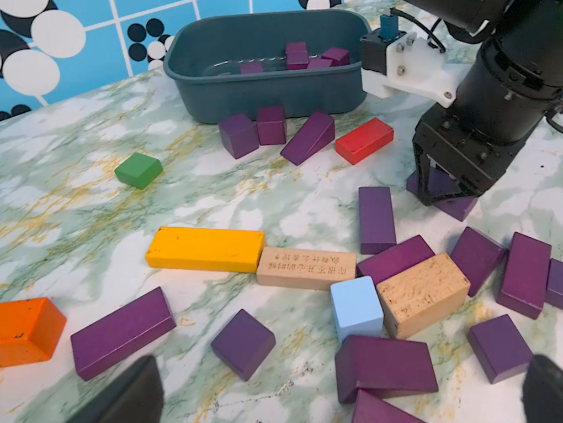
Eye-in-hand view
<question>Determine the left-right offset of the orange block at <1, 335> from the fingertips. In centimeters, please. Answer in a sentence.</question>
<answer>The off-center distance of the orange block at <1, 335> from the gripper centerline is 21.1 cm to the left.</answer>
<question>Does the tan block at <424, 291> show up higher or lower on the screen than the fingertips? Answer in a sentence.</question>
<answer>In the photo, the tan block at <424, 291> appears higher than the fingertips.</answer>
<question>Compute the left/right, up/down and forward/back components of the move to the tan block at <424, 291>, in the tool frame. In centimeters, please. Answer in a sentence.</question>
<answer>Using the gripper's own axes, the move from the fingertips to the tan block at <424, 291> is 6.2 cm to the right, 9.9 cm down and 12.7 cm forward.</answer>
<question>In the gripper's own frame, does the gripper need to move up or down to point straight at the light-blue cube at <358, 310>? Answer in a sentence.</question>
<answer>In the tool frame, pointing straight at the light-blue cube at <358, 310> requires the gripper to move down.</answer>
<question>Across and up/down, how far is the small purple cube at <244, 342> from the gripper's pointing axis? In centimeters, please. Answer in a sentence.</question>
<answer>The in-plane displacement from the gripper axis to the small purple cube at <244, 342> amounts to 5.9 cm to the left and 12.2 cm down.</answer>
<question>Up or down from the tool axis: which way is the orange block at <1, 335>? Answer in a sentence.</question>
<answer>For pointing at the orange block at <1, 335>, the required vertical shift in gripper coordinates is down.</answer>
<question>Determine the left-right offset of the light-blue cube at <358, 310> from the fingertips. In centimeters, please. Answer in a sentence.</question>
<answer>The off-center distance of the light-blue cube at <358, 310> from the gripper centerline is 1.6 cm to the right.</answer>
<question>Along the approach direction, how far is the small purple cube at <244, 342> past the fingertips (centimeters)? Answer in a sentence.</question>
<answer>The forward distance from the fingertips along the tool axis to the small purple cube at <244, 342> is 10.7 cm.</answer>
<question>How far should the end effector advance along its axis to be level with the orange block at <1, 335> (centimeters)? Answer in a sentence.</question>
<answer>Measured along the approach axis, the fingertips are short of the orange block at <1, 335> by 10.1 cm.</answer>
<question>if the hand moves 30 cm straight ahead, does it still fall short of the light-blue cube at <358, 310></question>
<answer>nope</answer>
